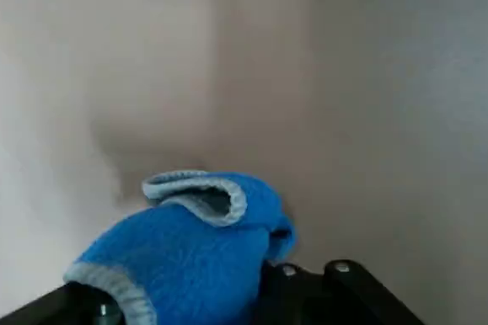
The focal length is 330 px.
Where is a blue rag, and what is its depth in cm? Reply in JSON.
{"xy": [179, 263], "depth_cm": 9.7}
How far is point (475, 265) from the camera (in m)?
0.179
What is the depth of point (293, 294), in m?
0.105
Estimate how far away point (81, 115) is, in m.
0.147
